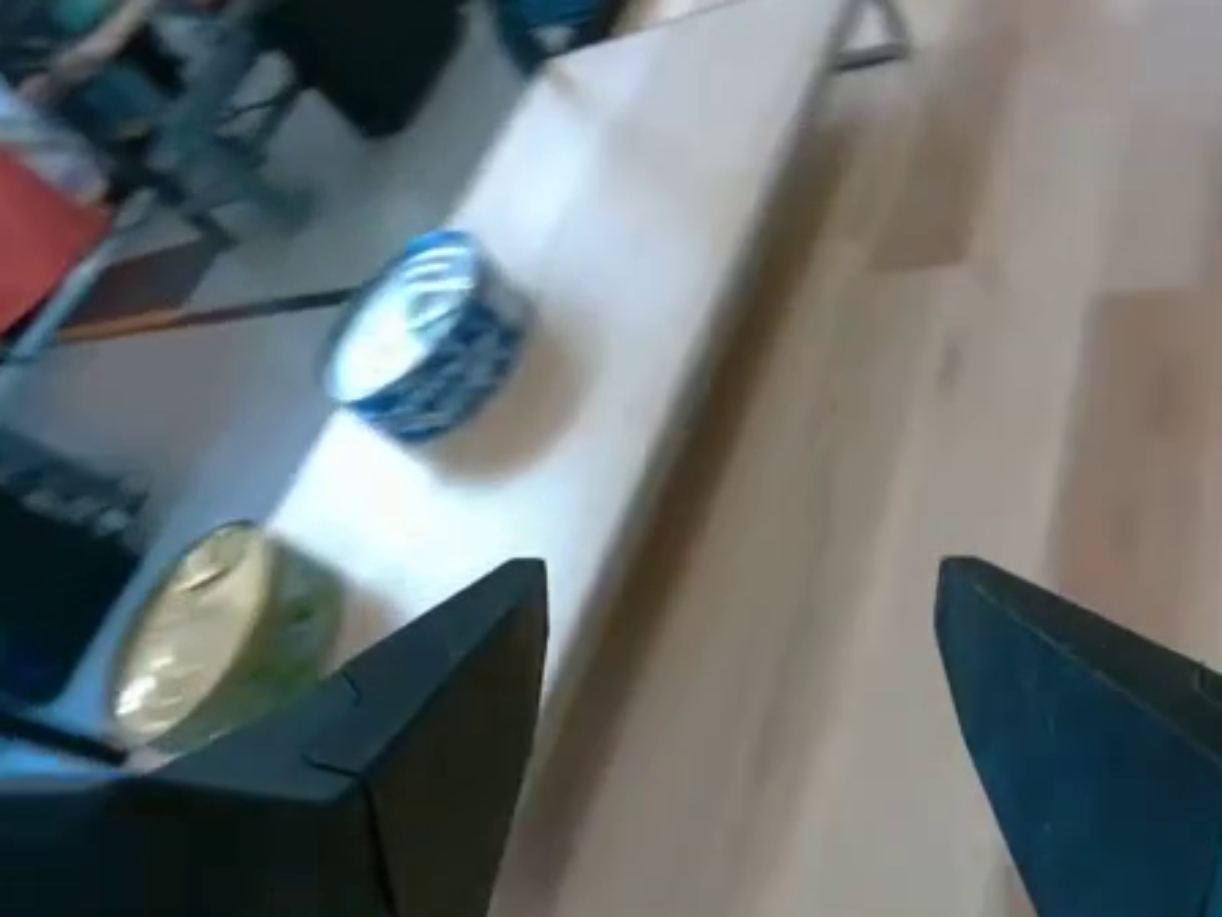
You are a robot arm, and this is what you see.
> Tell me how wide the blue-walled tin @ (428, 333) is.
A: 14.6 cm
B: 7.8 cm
B
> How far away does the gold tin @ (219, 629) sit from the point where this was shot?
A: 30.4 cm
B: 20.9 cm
A
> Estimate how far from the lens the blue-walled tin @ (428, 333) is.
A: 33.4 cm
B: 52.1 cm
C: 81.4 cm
A
